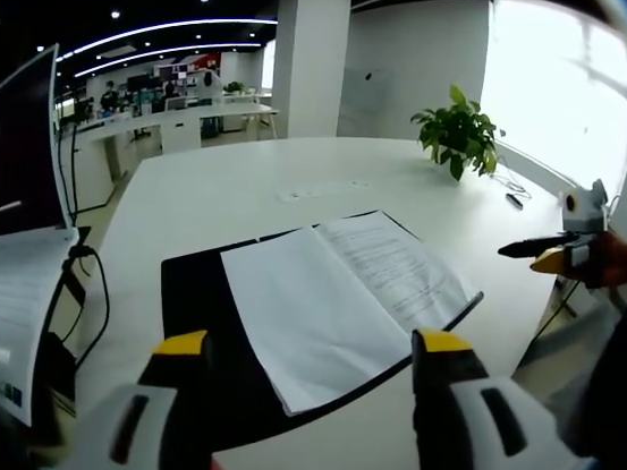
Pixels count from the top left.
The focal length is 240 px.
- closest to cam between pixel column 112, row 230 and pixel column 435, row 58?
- That would be pixel column 112, row 230.
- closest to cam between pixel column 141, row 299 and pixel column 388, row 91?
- That would be pixel column 141, row 299.
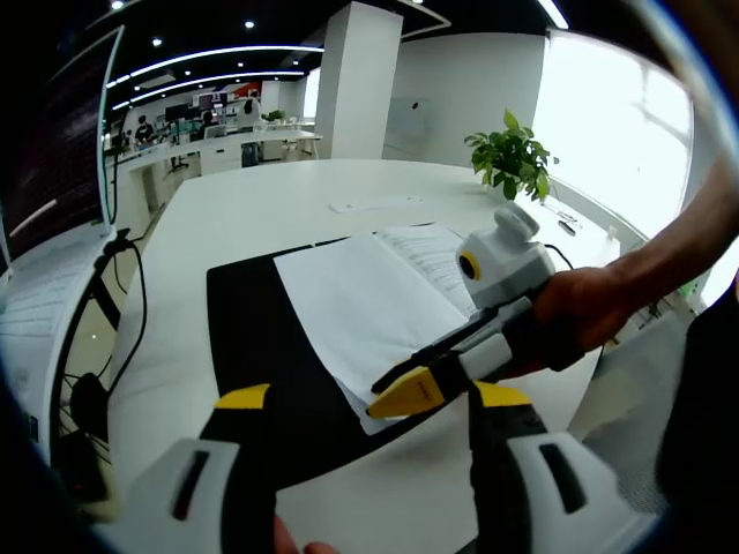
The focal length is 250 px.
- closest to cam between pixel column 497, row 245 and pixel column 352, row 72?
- That would be pixel column 497, row 245.
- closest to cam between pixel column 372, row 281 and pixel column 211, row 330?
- That would be pixel column 211, row 330.
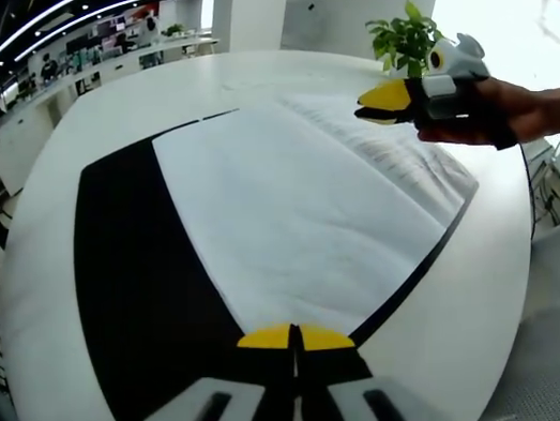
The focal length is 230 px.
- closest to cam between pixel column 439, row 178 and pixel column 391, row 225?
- That would be pixel column 391, row 225.
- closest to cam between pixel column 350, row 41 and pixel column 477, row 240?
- That would be pixel column 477, row 240.
